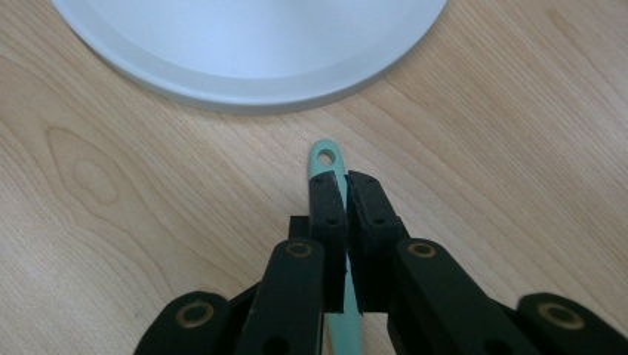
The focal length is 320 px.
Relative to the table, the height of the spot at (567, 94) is 0.0cm.
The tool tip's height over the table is 3.3cm.
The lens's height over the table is 14.5cm.
